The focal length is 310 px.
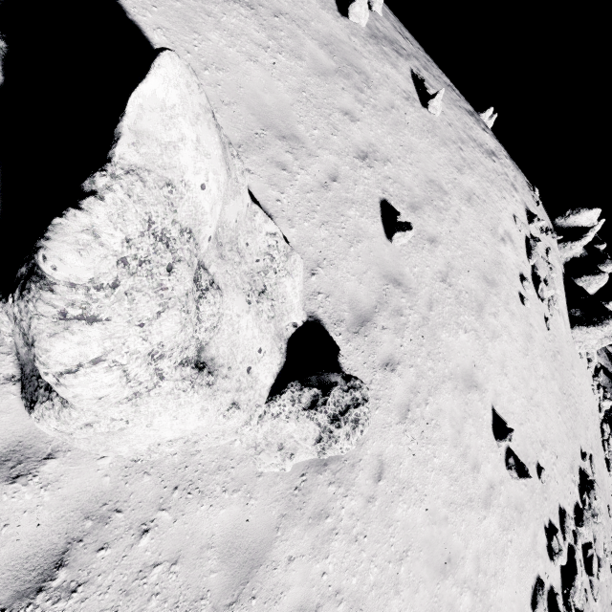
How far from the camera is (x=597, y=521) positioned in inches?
533

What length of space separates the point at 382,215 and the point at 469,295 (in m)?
4.38

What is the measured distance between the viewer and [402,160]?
8703mm

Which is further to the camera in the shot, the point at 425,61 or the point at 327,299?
the point at 425,61

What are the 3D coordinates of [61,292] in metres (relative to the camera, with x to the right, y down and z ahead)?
(-1.55, -0.09, 1.95)

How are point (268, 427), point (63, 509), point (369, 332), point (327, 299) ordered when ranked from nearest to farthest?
point (63, 509) → point (268, 427) → point (327, 299) → point (369, 332)

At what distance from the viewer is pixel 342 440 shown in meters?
4.48

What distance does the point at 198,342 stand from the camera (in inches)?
127

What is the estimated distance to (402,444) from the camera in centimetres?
628

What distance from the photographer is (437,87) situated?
12570 mm

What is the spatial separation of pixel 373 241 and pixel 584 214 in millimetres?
22167

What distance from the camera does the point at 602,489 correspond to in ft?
61.1

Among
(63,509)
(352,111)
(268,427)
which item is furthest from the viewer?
(352,111)

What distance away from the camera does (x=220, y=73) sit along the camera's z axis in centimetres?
552

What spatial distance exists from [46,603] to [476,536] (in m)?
8.33

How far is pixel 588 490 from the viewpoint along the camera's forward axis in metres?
13.8

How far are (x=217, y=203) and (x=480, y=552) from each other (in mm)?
9518

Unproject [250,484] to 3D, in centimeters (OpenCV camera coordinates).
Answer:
(-77, 245, 421)

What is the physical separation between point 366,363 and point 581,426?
1817 cm

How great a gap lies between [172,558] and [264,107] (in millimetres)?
7223

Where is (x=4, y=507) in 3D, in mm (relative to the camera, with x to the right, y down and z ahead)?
(-2765, 1845, 2805)

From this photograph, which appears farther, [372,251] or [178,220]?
[372,251]
